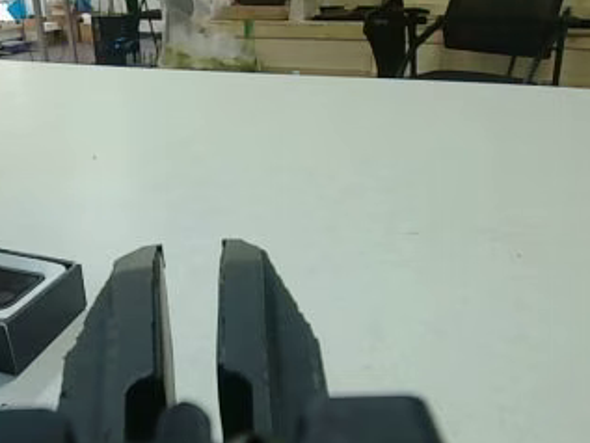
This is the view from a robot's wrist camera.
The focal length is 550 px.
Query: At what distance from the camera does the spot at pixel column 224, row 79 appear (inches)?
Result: Approximately 27.6 inches
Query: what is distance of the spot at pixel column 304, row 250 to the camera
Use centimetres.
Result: Approximately 27.7 centimetres
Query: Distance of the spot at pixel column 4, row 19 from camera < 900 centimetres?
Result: Yes
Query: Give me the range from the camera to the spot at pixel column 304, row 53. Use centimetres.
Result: Approximately 270.6 centimetres
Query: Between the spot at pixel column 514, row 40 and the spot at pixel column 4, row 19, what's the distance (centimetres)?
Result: Approximately 341.9 centimetres
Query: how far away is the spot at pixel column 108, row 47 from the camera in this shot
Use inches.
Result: Approximately 147.1 inches
